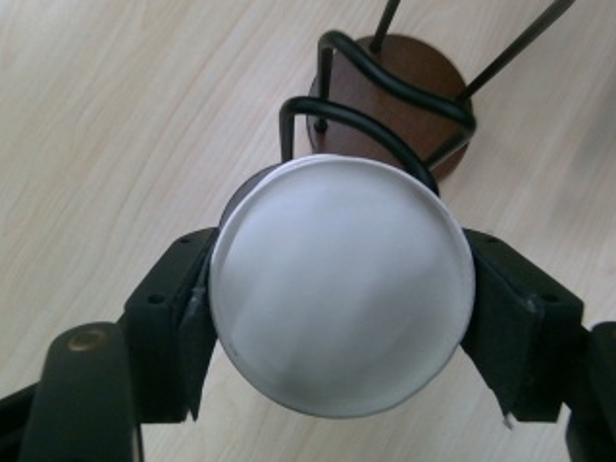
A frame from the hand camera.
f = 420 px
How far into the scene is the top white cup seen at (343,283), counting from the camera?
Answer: About 8.5 cm.
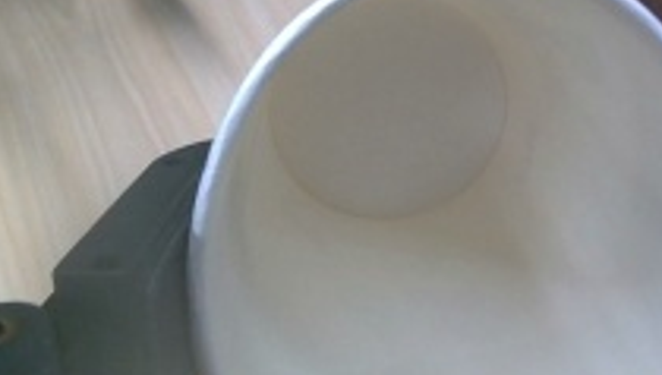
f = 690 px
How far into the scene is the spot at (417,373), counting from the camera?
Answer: About 10.1 cm.
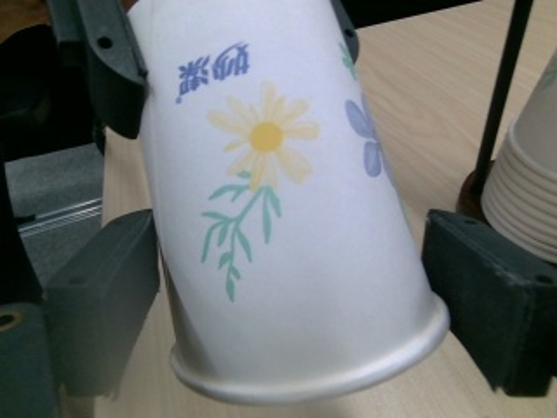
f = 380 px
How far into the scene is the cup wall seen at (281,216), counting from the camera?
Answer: About 7.0 cm.
